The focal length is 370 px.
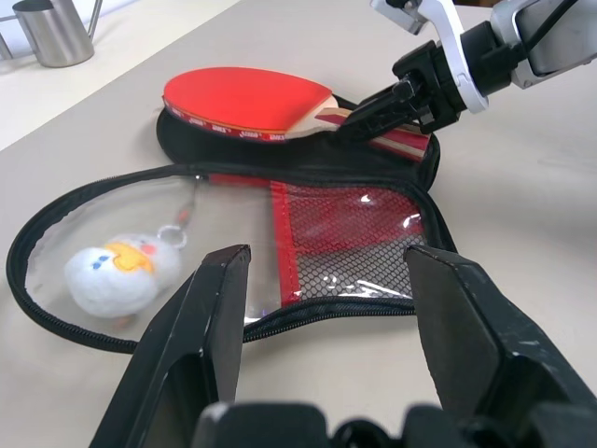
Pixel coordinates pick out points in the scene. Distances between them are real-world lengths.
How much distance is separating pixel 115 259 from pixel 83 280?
1.8 cm

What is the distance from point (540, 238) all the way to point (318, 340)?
0.596ft

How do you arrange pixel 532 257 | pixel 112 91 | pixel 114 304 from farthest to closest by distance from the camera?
1. pixel 112 91
2. pixel 532 257
3. pixel 114 304

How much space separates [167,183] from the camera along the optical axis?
12.73 inches

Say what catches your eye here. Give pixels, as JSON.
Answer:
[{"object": "small white plush keyring", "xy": [113, 273]}]

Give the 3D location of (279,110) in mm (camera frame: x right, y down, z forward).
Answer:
(-15, -105, 330)

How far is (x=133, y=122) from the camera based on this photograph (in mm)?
401

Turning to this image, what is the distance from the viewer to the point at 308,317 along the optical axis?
20.0 centimetres

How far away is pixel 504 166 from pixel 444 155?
51 mm

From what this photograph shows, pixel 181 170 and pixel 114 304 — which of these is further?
pixel 181 170

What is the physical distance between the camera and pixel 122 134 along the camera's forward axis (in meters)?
0.385

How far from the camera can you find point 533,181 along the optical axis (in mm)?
308

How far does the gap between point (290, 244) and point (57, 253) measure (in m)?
0.173

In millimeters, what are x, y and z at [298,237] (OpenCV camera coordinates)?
(2, 7, 250)

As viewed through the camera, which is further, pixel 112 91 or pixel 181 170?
pixel 112 91

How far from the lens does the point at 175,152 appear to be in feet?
1.100

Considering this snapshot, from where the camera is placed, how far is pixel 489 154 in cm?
33.4

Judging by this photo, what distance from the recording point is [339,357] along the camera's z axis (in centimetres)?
21.0
